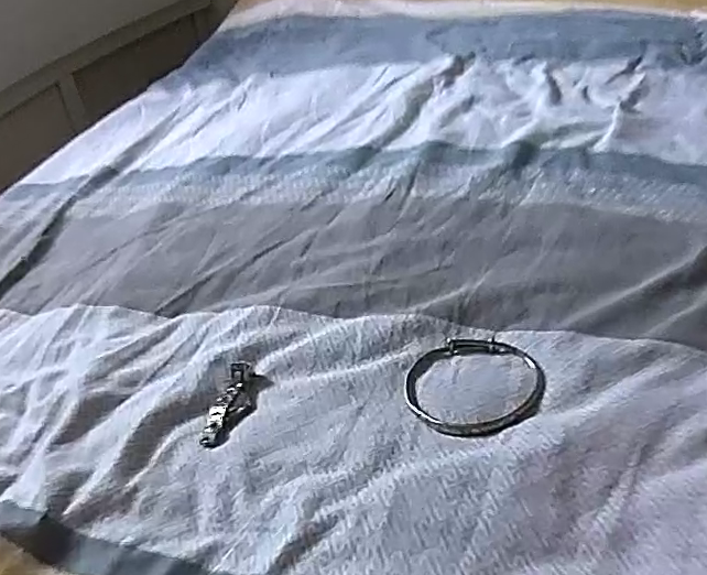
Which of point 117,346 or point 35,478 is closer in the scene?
point 35,478

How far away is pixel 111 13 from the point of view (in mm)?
1770

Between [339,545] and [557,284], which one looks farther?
[557,284]

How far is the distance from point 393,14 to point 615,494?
1.156 metres

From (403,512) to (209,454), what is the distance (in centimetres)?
11.7

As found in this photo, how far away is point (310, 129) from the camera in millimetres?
747

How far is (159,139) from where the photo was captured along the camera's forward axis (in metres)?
0.882

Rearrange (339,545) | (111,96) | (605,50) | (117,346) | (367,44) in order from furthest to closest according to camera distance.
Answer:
(111,96) > (367,44) > (605,50) > (117,346) > (339,545)

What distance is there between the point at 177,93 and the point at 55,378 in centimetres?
76.3

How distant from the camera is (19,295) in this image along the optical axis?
0.587m

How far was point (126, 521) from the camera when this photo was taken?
1.044 feet

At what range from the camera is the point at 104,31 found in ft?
5.779

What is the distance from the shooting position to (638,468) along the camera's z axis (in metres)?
0.273

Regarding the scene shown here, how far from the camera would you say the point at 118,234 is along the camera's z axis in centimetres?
63.0

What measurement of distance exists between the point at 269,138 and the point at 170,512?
1.695ft

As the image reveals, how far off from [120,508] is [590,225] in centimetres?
34.9

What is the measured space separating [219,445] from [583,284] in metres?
0.229

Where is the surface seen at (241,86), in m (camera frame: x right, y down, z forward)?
(-0.175, -0.318, 1.018)

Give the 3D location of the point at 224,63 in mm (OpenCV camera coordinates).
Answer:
(-244, -427, 1209)

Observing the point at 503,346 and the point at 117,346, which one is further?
the point at 117,346

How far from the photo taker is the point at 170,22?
6.480 feet

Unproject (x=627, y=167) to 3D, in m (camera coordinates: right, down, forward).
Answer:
(0.218, -0.108, 0.526)

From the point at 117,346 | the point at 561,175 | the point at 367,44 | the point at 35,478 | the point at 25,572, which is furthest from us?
the point at 367,44
